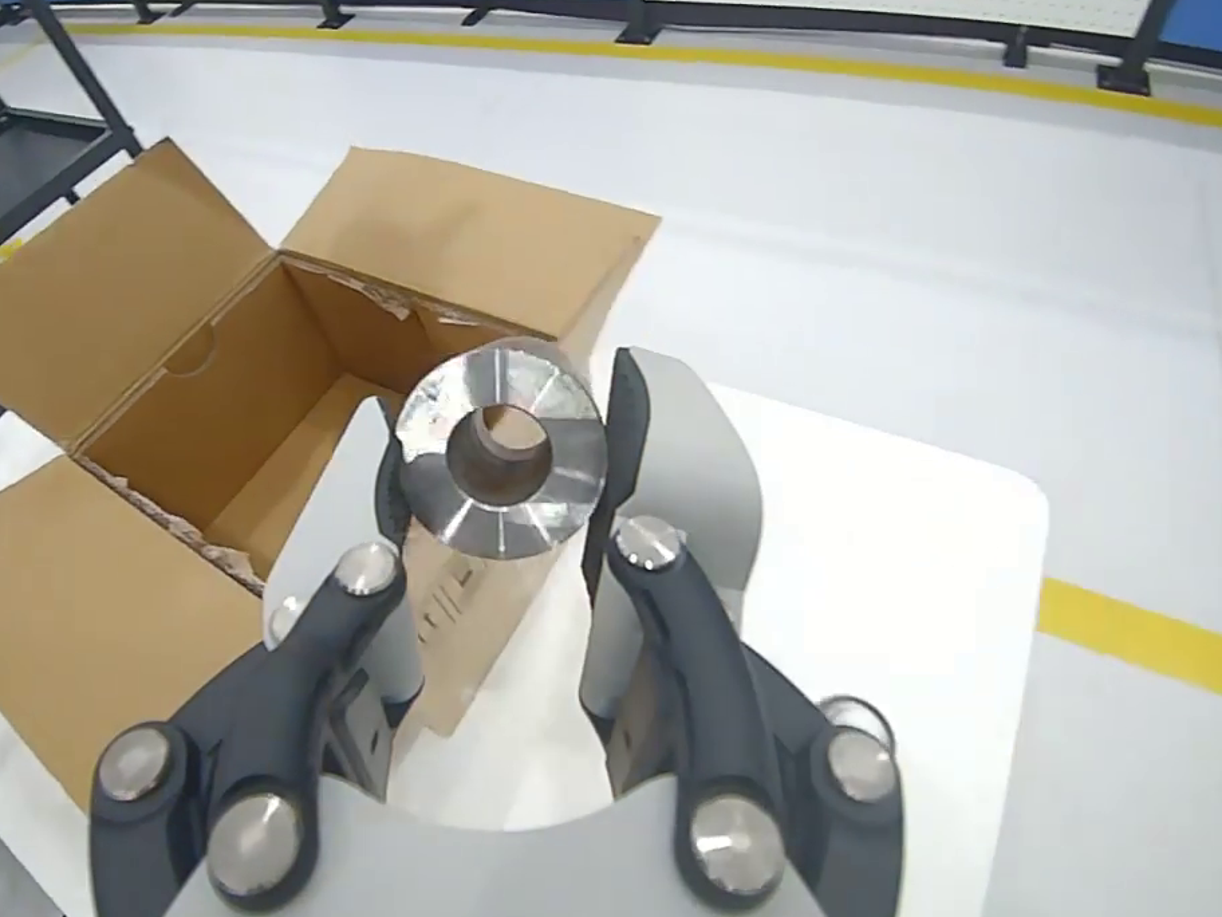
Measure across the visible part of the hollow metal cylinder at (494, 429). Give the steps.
Real size ≈ 3.6 cm
Edges: (471, 352), (531, 554)
Size in pixels = sqrt((531 - 471)^2 + (554 - 352)^2) = 211 px
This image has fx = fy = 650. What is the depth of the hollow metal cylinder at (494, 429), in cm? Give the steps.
Depth = focal length * real size / size in pixels = 650 * 3.6 / 211 = 11.1 cm
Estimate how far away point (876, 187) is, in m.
1.621
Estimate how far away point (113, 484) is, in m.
0.448
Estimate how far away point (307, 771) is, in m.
0.064
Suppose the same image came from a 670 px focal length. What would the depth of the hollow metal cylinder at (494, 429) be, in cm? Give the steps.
Depth = focal length * real size / size in pixels = 670 * 3.6 / 211 = 11.4 cm
